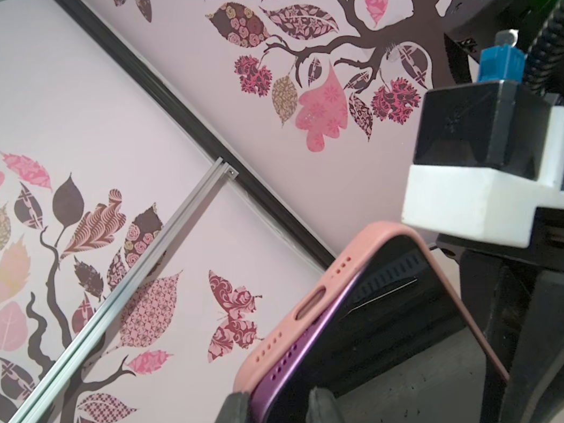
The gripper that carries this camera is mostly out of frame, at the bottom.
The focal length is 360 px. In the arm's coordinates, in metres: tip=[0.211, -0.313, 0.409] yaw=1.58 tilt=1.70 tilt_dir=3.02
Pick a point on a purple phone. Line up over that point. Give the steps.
Purple phone: at (291, 375)
Going straight down, the gripper lands at: (273, 416)
Offset right in the image ≈ 0.012 m
Offset up in the image ≈ 0.000 m
Image right, in the arm's axes = (cos(yaw), sin(yaw)) = (cos(1.58), sin(1.58)) = (-0.009, 1.000)
Image up, in the arm's axes = (-sin(yaw), cos(yaw)) = (-1.000, -0.009)
Move = offset right × image right + offset up × image up = 0.012 × (-0.009, 1.000) + 0.000 × (-1.000, -0.009) = (0.000, 0.012) m
Target = tip + move = (0.211, -0.313) + (0.000, 0.012) = (0.211, -0.301) m
Length of the move = √(0.000² + 0.012²) = 0.012 m
Already lined up (within 0.02 m)? 0.012 < 0.02, so yes
